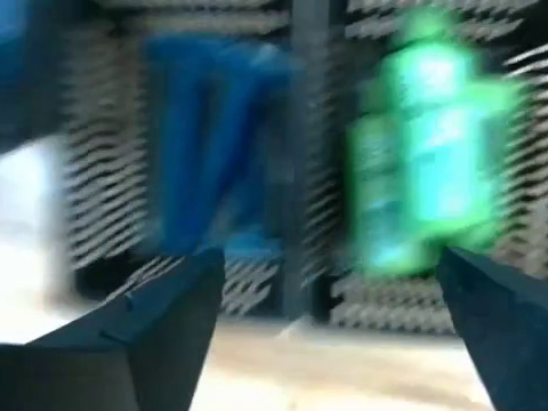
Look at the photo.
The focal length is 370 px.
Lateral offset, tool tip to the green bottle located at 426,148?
right: 4.5 centimetres
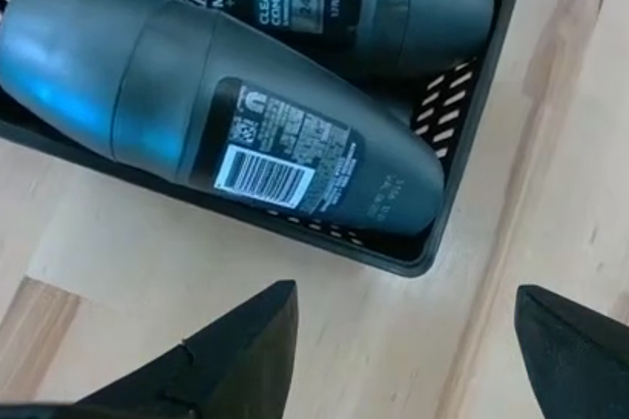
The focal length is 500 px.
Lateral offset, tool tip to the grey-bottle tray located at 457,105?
right: 2.1 centimetres
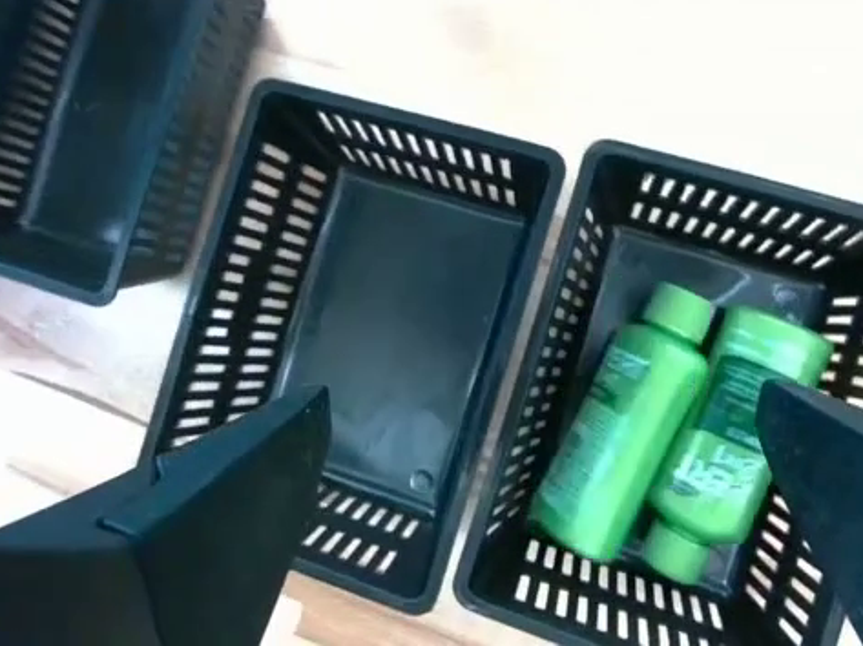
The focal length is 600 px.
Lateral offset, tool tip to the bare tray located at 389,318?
left: 5.7 centimetres
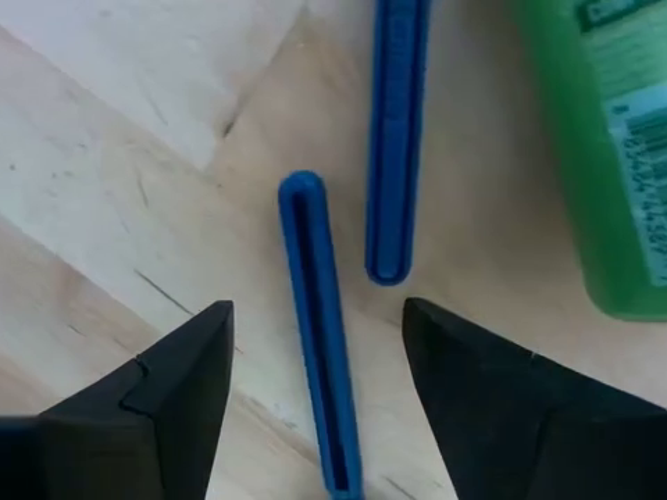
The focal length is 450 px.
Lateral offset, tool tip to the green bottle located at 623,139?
right: 4.1 centimetres
